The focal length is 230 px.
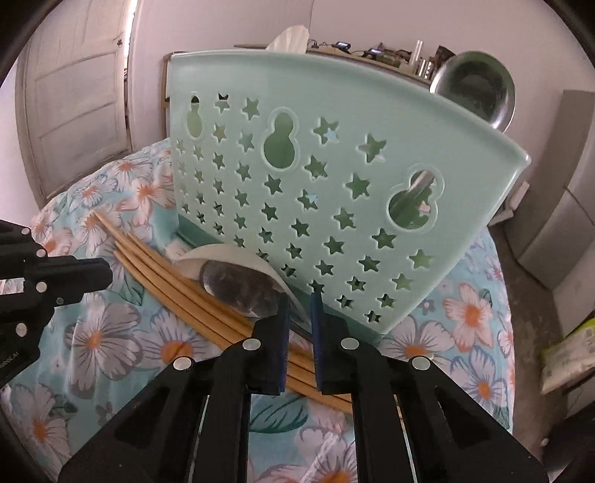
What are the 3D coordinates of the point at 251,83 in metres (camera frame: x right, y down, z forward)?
(-0.022, -0.067, 0.076)

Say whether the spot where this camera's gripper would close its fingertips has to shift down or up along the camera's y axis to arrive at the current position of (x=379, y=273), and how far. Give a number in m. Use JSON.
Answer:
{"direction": "up", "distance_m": 0.023}

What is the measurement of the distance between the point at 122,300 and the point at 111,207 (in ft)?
0.355

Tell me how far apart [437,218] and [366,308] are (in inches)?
2.50

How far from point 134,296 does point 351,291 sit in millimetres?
135

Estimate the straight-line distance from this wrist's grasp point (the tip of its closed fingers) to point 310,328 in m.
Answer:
0.015

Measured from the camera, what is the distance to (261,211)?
114mm

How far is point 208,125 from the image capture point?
98 mm

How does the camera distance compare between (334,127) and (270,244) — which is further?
(270,244)

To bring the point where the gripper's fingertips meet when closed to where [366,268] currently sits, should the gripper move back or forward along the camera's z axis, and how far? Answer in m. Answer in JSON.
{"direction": "back", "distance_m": 0.027}

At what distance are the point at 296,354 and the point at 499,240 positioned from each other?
196.2cm

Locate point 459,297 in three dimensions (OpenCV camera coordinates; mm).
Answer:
(137, 47, 164)

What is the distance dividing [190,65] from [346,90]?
8.6 centimetres

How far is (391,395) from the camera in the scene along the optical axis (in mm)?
52

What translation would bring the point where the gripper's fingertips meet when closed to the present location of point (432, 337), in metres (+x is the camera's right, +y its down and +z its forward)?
(0.094, 0.032, 0.011)

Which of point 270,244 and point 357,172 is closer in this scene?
point 357,172

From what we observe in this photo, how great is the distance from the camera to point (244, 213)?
0.121 metres

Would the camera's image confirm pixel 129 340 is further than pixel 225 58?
Yes

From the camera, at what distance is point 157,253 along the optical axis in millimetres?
135

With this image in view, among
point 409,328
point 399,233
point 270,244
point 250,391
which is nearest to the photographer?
point 250,391

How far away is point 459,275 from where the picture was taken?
182 mm

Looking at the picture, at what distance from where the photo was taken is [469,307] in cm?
15.8

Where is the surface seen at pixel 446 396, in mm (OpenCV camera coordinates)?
(43, 46, 48)

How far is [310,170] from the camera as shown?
8.8cm

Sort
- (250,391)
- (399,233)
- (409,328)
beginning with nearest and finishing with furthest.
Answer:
(250,391) → (399,233) → (409,328)

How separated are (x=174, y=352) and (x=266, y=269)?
7.2cm

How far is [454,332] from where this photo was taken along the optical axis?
0.466ft
